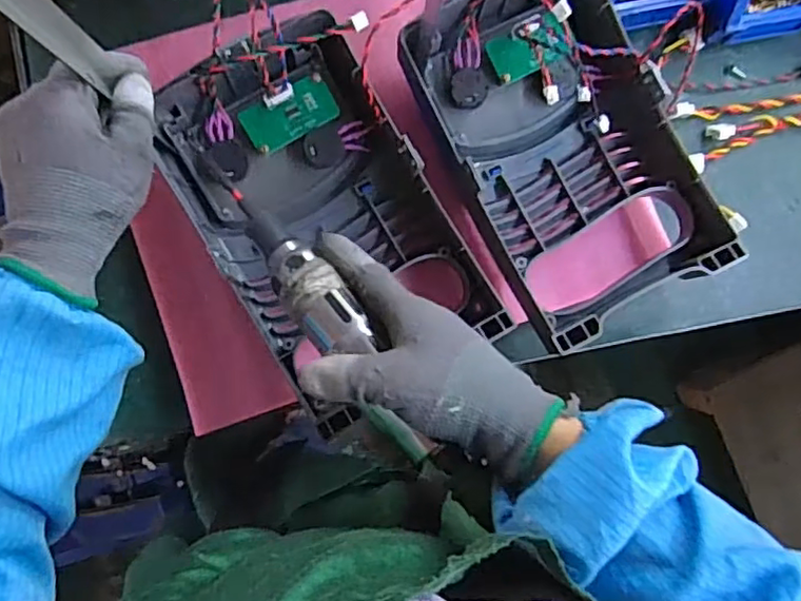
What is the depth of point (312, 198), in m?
0.420
